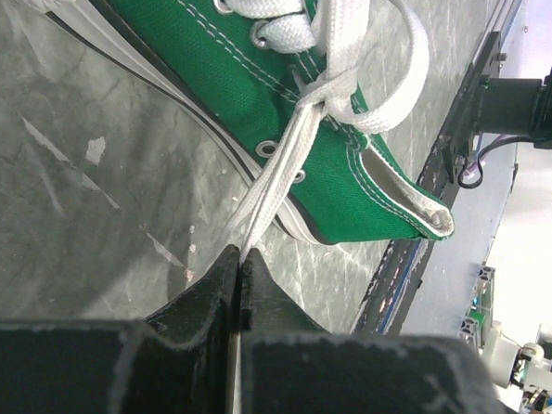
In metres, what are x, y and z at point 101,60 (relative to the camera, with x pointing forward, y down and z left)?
(0.122, -0.045, 0.054)

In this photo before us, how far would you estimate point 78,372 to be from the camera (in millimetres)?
31

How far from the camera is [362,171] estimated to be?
16.4 centimetres

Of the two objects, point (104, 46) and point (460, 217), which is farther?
point (460, 217)

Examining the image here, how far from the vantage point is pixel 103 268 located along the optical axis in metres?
0.14

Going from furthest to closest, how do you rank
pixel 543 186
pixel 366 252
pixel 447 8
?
pixel 543 186
pixel 447 8
pixel 366 252

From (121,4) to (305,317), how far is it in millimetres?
93

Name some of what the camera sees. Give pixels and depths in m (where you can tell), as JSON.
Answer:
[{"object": "shoe", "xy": [304, 93], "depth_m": 0.119}, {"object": "white lace", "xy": [277, 180]}]

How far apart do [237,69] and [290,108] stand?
0.02 metres

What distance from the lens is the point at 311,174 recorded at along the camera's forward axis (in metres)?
0.16

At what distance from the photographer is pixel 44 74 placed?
0.11 m

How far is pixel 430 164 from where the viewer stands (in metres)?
0.41

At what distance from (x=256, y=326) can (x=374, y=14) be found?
23.9cm

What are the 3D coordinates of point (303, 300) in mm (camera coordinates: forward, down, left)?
(257, 59, -18)

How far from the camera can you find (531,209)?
4.130ft

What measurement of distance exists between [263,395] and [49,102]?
0.11 metres

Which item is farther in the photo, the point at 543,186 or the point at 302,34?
the point at 543,186

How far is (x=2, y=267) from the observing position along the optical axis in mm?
110
